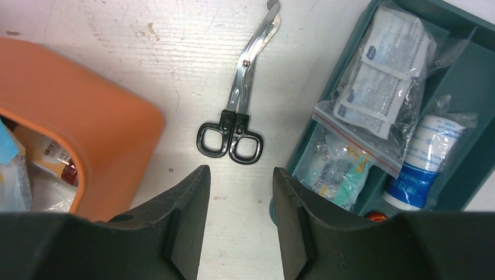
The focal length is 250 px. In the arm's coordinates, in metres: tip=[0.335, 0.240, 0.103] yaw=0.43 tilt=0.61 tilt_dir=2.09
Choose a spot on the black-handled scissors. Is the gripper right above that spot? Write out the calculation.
Black-handled scissors: pixel (231, 126)
Going straight down, the gripper lands at: (247, 134)
Gap right in the picture ≈ -0.015 m
Gap up in the picture ≈ 0.007 m
Picture right, in the arm's axes = (cos(yaw), sin(yaw)) = (cos(0.43), sin(0.43)) = (0.909, 0.417)
Picture up, in the arm's axes = (-sin(yaw), cos(yaw)) = (-0.417, 0.909)
Move = gap right × picture right + gap up × picture up = -0.015 × (0.909, 0.417) + 0.007 × (-0.417, 0.909) = (-0.017, 0.000) m
Goal = tip + move = (0.335, 0.240) + (-0.017, 0.000) = (0.318, 0.240) m
Length of the move = √((-0.017)² + 0.000²) = 0.017 m
Lined up (within 0.02 m)? 0.017 < 0.02, so yes
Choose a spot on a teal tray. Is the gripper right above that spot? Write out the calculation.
Teal tray: pixel (464, 81)
Going straight down, the gripper lands at: (247, 134)
Gap right in the picture ≈ 0.184 m
Gap up in the picture ≈ 0.050 m
Picture right, in the arm's axes = (cos(yaw), sin(yaw)) = (cos(0.43), sin(0.43)) = (0.909, 0.417)
Picture up, in the arm's axes = (-sin(yaw), cos(yaw)) = (-0.417, 0.909)
Move = gap right × picture right + gap up × picture up = 0.184 × (0.909, 0.417) + 0.050 × (-0.417, 0.909) = (0.146, 0.122) m
Goal = tip + move = (0.335, 0.240) + (0.146, 0.122) = (0.481, 0.362) m
Length of the move = √(0.146² + 0.122²) = 0.190 m
Lined up (within 0.02 m)? 0.190 ≥ 0.02, so no
